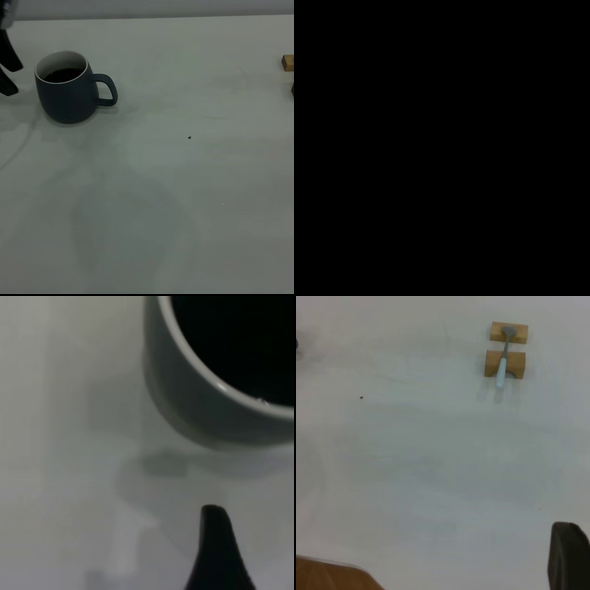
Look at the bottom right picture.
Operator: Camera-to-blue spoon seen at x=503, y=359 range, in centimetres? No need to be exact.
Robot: 55
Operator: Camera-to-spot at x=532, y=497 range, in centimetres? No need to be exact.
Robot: 48
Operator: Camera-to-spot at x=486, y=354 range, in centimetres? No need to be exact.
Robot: 57
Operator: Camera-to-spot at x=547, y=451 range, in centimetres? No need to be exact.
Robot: 51
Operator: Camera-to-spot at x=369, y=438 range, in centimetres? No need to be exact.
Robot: 53
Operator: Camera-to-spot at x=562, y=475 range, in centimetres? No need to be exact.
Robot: 49
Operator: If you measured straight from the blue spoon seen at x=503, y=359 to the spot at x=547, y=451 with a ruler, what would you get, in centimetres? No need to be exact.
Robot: 15
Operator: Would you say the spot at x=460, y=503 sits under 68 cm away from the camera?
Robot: Yep.
